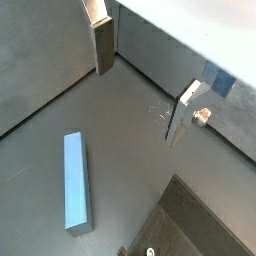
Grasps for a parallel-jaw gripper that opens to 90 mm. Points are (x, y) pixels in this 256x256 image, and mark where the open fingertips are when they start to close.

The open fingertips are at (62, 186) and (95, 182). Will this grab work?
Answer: Yes

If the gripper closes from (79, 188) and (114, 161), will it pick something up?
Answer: No

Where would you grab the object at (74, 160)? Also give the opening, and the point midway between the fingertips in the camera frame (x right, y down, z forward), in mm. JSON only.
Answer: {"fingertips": [[62, 189], [95, 180]], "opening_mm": 48, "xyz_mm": [-67, 62, 229]}

